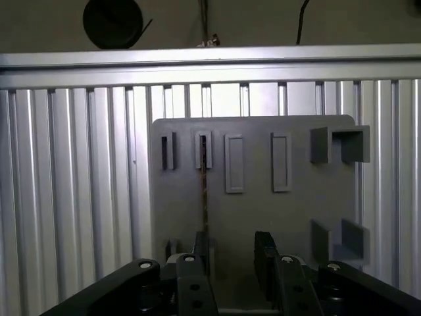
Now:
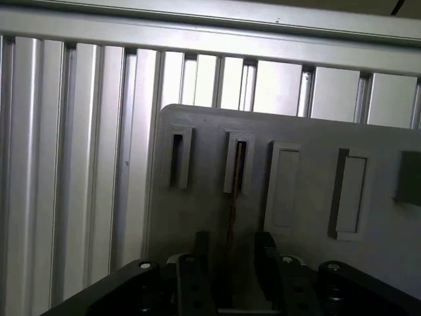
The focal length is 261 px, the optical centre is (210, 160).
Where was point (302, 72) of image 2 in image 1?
[241, 87]
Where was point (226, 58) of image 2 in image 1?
[190, 85]
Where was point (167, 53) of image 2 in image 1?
[152, 87]
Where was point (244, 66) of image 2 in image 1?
[202, 88]
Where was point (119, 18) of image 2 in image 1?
[118, 69]
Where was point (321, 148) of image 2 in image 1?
[257, 134]
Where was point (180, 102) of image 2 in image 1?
[164, 117]
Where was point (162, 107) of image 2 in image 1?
[152, 121]
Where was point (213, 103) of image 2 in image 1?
[185, 115]
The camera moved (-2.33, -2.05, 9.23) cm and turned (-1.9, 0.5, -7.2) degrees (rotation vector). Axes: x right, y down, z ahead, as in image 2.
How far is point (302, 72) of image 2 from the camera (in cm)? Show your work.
Match in image 1: (241, 87)
Lens distortion: small
Without the rotation = (241, 87) rotated by (1.9, -0.5, 7.2) degrees = (249, 82)
Disparity in x = 249 - 302 = -53 px
Pixels from centre = 249 - 210 = 39 px
Depth = (focal length * move right - pixels from centre * move ahead) / disparity = (261 * (-2.33) - 39 * 9.23) / (-53) = (-608.13 - 359.97) / (-53) = -968.1 / (-53) = 18.3 cm
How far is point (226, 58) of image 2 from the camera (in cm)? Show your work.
Match in image 1: (190, 85)
Lens distortion: small
Without the rotation = (190, 85) rotated by (1.9, -0.5, 7.2) degrees = (198, 73)
Disparity in x = 198 - 226 = -28 px
Pixels from centre = 198 - 210 = -12 px
Depth = (focal length * move right - pixels from centre * move ahead) / disparity = (261 * (-2.33) - (-12) * 9.23) / (-28) = (-608.13 - (-110.76)) / (-28) = -497.37 / (-28) = 17.8 cm
